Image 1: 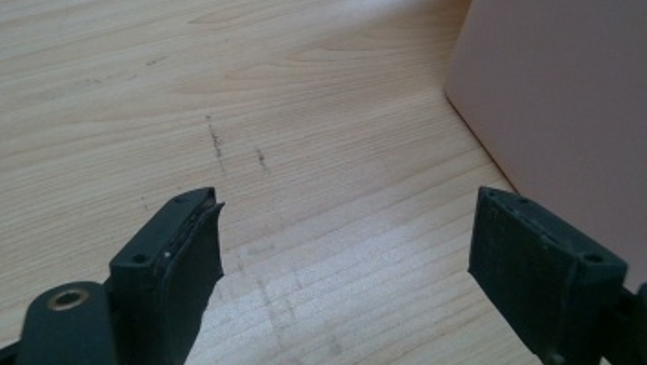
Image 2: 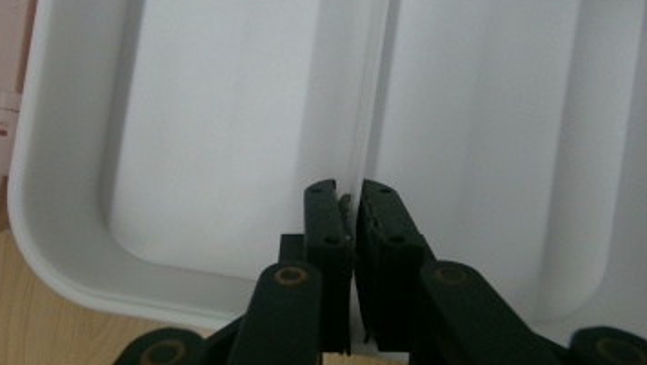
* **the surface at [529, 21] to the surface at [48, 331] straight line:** 30.4 centimeters
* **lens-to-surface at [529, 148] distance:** 19.4 centimeters
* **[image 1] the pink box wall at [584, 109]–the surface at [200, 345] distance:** 18.5 centimeters
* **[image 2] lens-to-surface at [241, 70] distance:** 18.9 centimeters
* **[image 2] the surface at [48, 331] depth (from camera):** 21.4 centimeters
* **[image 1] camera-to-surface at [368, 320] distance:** 17.4 centimeters
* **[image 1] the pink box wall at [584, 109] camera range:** 16.1 centimeters
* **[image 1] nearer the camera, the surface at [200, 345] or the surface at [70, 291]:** The surface at [70, 291]
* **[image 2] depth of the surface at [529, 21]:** 19.4 centimeters
